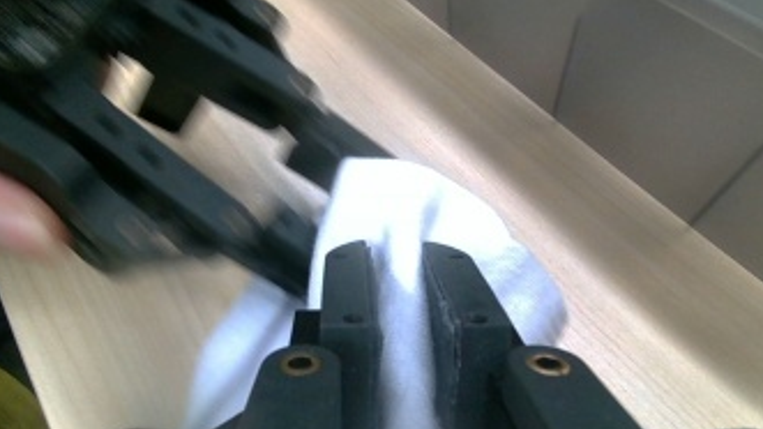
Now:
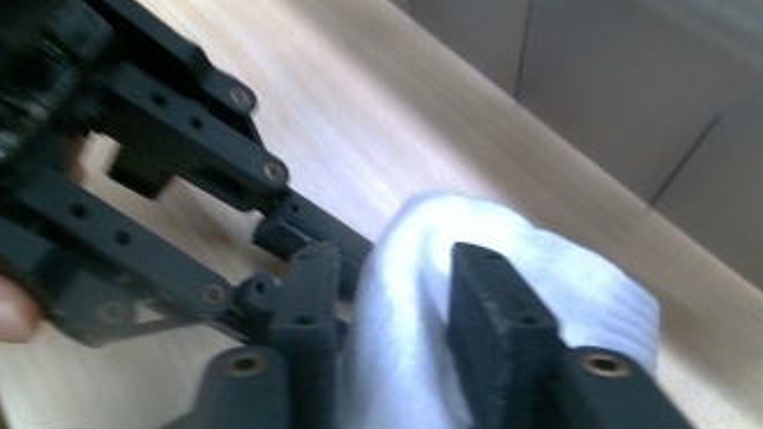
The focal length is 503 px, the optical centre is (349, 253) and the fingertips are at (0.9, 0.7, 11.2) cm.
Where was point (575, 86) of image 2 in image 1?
[618, 106]
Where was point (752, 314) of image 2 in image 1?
out of view
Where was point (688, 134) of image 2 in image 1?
[736, 156]
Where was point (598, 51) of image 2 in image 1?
[645, 73]
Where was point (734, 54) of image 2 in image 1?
out of view
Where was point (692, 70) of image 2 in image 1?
[746, 93]
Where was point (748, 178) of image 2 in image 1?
out of view
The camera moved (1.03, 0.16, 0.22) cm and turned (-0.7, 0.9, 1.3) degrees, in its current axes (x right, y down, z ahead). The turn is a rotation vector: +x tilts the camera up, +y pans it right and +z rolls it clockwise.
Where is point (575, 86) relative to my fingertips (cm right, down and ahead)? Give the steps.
Same point in image 1: (618, 106)
Lens distortion: small
Corrected for the turn = (618, 106) rotated by (0.7, -0.9, -1.3) degrees = (605, 95)
Parallax in x = 605 - 575 = 30 px
Pixels from centre = 605 - 349 = 256 px
Depth = (focal length × move right - pixels from centre × move ahead) / parallax = (503 × 1.03 - 256 × 0.22) / 30 = (518.09 - 56.32) / 30 = 461.77 / 30 = 15.4 cm
Right of the camera = (x - centre x) × depth / focal length = (575 - 349) × 15.4 / 503 = 6.9 cm
Down from the camera = (y - centre y) × depth / focal length = (86 - 253) × 15.4 / 503 = -5.1 cm
Offset = (right, down, depth) - fingertips = (6.9, -5.1, 15.4) - (0.9, 0.7, 11.2) = (6.0, -5.8, 4.2) cm
If I closed now, would that point be between the fingertips? no
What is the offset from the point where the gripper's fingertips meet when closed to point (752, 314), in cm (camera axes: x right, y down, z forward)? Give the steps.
Same point in image 1: out of view, so can't triangulate
Depth by eye ≈ 14.2 cm
Right of the camera = (x - centre x) × depth / focal length = (752 - 349) × 14.2 / 503 = 11.4 cm
Down from the camera = (y - centre y) × depth / focal length = (314 - 253) × 14.2 / 503 = 1.7 cm
Offset = (right, down, depth) - fingertips = (11.4, 1.7, 14.2) - (0.9, 0.7, 11.2) = (10.5, 1.0, 3.0) cm
If I closed now, would that point be between the fingertips? no
